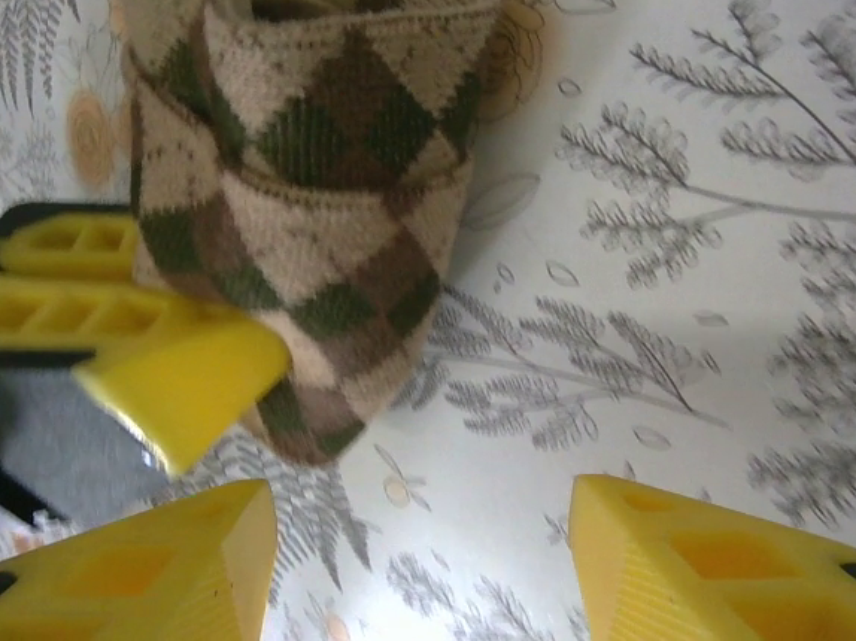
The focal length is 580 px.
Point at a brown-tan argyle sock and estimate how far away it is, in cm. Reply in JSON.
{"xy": [303, 122], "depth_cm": 8.9}
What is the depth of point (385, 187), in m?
0.097
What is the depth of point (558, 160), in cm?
11.7
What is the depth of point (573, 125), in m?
0.113
